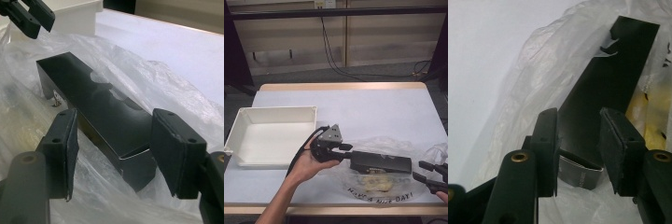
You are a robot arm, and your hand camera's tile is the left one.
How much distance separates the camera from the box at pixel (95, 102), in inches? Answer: Somewhere near 7.1 inches.
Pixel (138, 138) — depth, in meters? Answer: The depth is 0.138 meters.
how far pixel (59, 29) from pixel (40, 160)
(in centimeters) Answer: Somewhere around 37.3 centimeters.
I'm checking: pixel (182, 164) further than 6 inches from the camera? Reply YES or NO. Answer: NO.
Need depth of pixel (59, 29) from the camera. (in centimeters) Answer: Pixel (59, 29) sits about 38.5 centimeters away.
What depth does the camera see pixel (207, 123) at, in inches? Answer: 9.5 inches, roughly.
